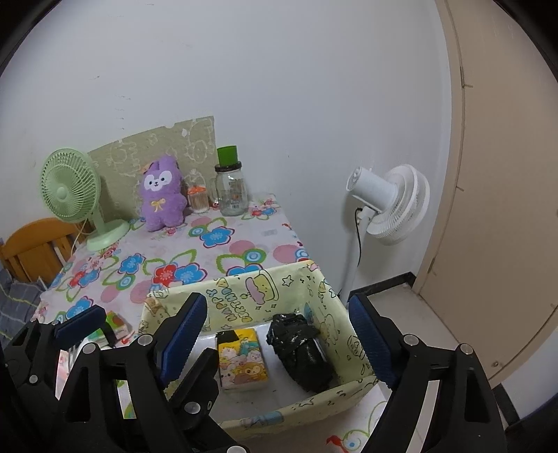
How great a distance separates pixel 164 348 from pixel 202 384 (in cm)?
3.7

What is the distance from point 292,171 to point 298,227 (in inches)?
8.66

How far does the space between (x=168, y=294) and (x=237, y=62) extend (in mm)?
646

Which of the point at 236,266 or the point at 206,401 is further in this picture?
the point at 236,266

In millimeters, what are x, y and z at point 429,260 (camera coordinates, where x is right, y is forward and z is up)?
(884, 1015, -122)

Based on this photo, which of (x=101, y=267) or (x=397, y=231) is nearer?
(x=101, y=267)

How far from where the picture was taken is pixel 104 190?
21.96 inches

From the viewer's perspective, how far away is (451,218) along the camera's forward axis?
814 mm

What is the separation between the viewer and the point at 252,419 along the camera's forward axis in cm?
10.2

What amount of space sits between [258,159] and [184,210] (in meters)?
0.286

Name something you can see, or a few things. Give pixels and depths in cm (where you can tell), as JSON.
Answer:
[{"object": "yellow cartoon-print box", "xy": [286, 413], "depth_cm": 10.5}, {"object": "green desk fan", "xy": [75, 195]}, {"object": "cotton-swab pot", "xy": [199, 199], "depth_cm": 59.1}, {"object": "green pack", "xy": [117, 326], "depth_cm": 23.9}, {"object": "tissue pack", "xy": [242, 359], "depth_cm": 20.4}, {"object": "purple plush toy", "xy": [162, 193], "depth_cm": 52.1}]

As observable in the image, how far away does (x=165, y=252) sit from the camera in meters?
0.447

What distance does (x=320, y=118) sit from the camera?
62.3 cm

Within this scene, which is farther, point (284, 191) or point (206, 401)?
point (284, 191)

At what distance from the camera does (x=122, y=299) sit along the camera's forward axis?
31.9 cm

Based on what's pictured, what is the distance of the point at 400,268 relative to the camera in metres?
1.123

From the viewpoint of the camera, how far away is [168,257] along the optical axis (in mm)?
429

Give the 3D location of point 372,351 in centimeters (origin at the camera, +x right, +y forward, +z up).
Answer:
(4.1, 7.7, -4.8)
